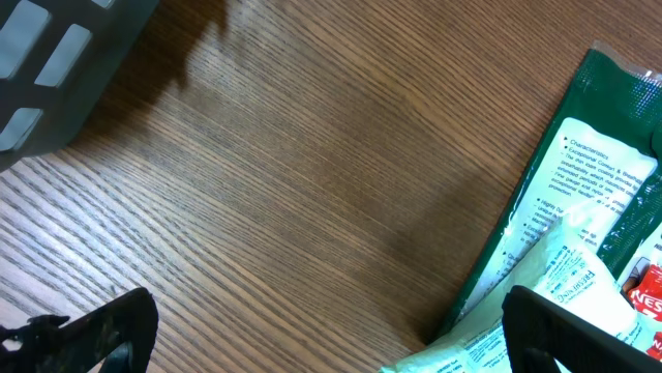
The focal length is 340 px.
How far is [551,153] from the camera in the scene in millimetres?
178

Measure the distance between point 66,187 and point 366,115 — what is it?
169 mm

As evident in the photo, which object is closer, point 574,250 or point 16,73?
point 16,73

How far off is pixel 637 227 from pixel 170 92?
26.0 centimetres

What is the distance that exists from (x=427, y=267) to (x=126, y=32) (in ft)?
0.657

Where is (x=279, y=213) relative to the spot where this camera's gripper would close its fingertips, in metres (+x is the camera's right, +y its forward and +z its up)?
(-0.028, 0.091, 0.019)

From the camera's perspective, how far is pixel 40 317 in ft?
0.593

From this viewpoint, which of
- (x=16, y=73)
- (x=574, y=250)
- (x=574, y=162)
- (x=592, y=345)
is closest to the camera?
(x=592, y=345)

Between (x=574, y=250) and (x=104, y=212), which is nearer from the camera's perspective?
(x=574, y=250)

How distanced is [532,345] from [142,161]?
190 millimetres

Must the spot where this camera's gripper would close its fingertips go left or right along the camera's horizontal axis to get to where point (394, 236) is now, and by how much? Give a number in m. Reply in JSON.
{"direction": "right", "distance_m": 0.036}

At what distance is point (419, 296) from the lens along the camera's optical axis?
193 mm

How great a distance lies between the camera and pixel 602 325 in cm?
14.9

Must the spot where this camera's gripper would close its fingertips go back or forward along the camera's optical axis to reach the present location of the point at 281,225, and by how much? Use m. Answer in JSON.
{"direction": "forward", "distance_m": 0.092}

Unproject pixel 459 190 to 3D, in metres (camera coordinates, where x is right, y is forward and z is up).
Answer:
(0.071, 0.187, -0.002)

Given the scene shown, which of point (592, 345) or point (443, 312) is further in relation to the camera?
point (443, 312)

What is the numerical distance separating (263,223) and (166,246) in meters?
0.056

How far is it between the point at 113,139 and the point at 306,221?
114 mm

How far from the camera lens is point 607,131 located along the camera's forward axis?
0.582 ft

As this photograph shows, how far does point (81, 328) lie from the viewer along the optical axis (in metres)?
0.067

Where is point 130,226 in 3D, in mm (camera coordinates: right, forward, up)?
(-112, 185, -22)

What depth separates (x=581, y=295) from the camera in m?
0.150

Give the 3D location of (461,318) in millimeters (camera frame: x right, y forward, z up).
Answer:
(73, 188, -74)

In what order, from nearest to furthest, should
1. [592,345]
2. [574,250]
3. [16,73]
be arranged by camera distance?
[592,345], [16,73], [574,250]

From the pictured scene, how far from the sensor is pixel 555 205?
6.99 inches

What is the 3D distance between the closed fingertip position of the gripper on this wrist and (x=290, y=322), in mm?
110

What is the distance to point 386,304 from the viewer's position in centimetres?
19.3
